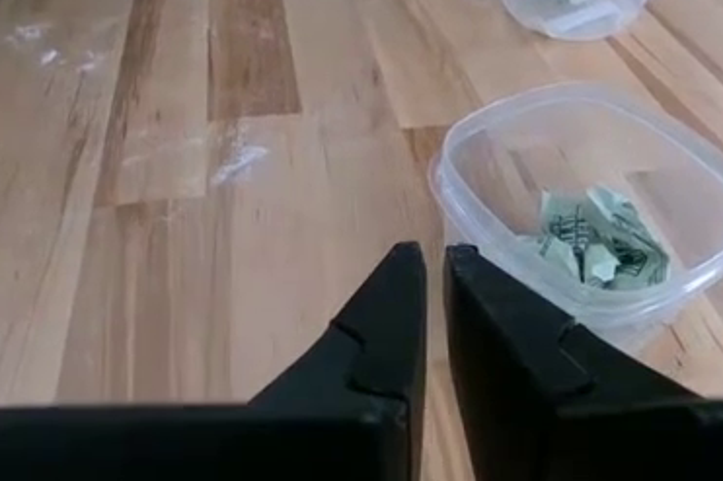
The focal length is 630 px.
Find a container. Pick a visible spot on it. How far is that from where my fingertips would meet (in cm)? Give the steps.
Where the fingertips would meet: at (442, 268), depth ~ 10.9 cm
Container: at (562, 139), depth ~ 29.4 cm
Forward = object depth - fingertip depth = 29.4 - 10.9 = 18.5 cm
Right of the fingertips ~ 7.4 cm
Down from the fingertips ~ -2.9 cm
Distance = sqrt(forward**2 + right**2 + down**2) = sqrt(18.5**2 + 7.4**2 + (-2.9)**2) = 20.1 cm
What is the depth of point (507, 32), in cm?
36.6
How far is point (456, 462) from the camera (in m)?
0.180
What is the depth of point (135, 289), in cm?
22.0
